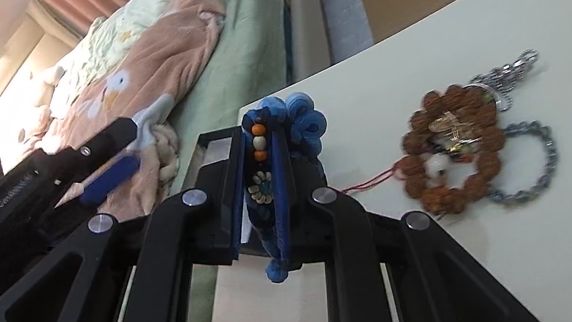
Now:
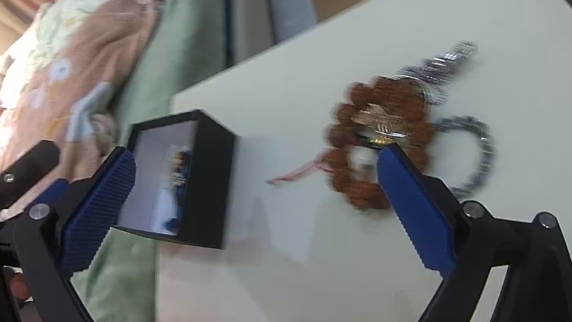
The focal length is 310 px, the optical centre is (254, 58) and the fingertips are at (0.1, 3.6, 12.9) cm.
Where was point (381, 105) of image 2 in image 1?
[454, 113]
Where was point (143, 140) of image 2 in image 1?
[212, 150]
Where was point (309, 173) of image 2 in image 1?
[381, 182]
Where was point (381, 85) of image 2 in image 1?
[456, 93]
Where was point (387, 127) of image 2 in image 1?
[460, 133]
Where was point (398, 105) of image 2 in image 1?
[471, 112]
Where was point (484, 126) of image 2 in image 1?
[549, 130]
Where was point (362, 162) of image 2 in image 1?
[438, 168]
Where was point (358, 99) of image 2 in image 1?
[434, 107]
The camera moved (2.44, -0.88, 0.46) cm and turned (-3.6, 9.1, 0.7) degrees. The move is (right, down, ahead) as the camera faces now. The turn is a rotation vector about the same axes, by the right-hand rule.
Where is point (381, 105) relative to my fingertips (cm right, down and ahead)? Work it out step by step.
Match in image 1: (454, 113)
Lens distortion: too large to triangulate
Depth ≈ 21.1 cm
Right of the camera ≈ 9.3 cm
Down from the camera ≈ 3.5 cm
From the fingertips = (right, down, depth) - fingertips = (9.3, 3.5, 21.1) - (0.1, 3.6, 12.9) = (9.2, -0.1, 8.2) cm
Between the fingers? no
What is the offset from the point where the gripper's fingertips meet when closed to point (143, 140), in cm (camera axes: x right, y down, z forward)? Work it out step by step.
Match in image 1: (212, 150)
Lens distortion: too large to triangulate
Depth ≈ 32.0 cm
Right of the camera ≈ -12.4 cm
Down from the camera ≈ 9.1 cm
From the fingertips = (right, down, depth) - fingertips = (-12.4, 9.1, 32.0) - (0.1, 3.6, 12.9) = (-12.5, 5.5, 19.1) cm
Between the fingers? no
